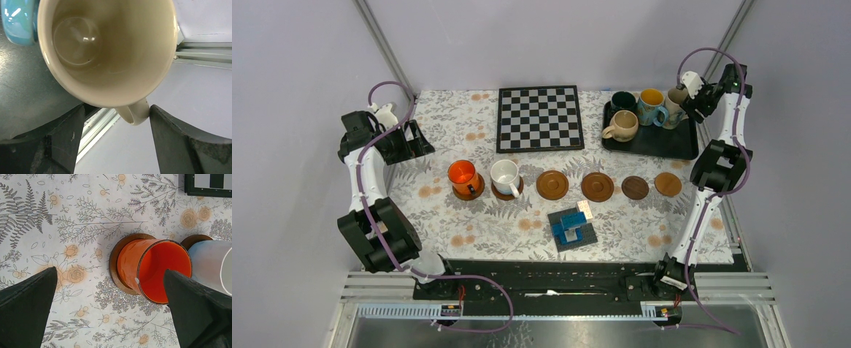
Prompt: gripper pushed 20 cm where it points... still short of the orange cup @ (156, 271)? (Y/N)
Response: N.

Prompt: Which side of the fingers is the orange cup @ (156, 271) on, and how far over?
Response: It's 7.7 cm to the right.

